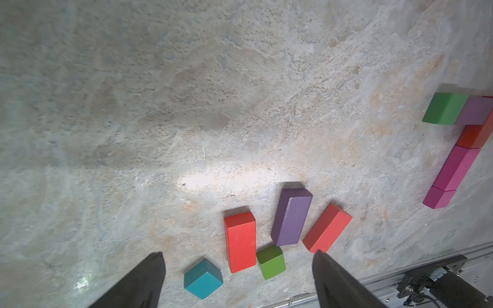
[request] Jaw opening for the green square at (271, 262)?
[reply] About 2.8 centimetres across.
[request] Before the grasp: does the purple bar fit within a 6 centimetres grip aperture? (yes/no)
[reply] yes
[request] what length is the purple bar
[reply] About 6.2 centimetres, I think.
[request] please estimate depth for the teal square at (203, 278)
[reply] About 17.2 centimetres.
